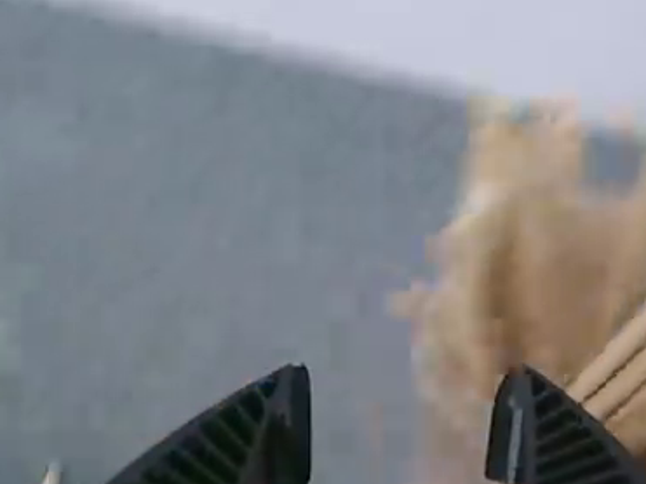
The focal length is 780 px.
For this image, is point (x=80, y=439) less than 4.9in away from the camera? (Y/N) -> N.
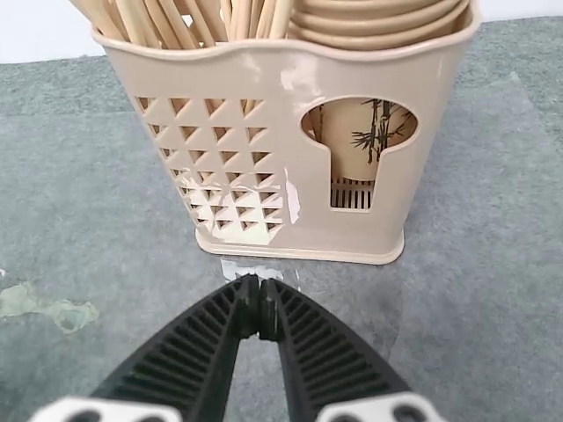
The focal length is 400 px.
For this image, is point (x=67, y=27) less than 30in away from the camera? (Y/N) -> Y.
